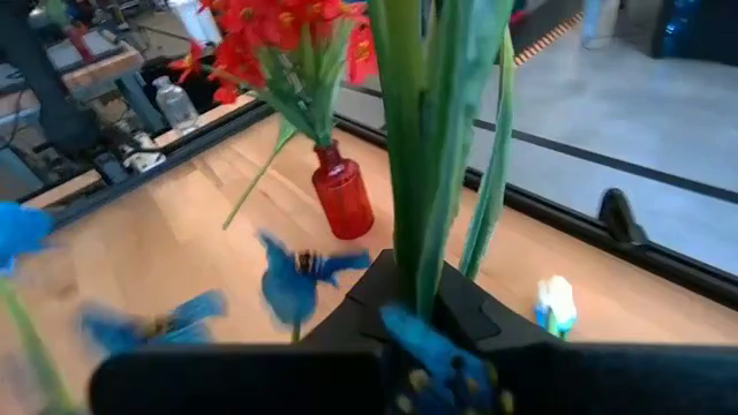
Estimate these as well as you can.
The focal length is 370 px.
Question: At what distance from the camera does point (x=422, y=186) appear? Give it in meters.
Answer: approximately 0.079 m

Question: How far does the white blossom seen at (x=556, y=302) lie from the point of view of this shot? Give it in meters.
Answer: approximately 0.323 m

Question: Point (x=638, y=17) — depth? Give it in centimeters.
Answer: approximately 253.0 cm

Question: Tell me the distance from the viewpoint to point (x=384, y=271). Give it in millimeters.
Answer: approximately 88 mm

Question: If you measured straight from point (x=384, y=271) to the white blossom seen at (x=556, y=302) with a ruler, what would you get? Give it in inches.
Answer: approximately 11.5 in

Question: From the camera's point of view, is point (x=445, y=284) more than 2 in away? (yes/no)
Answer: yes

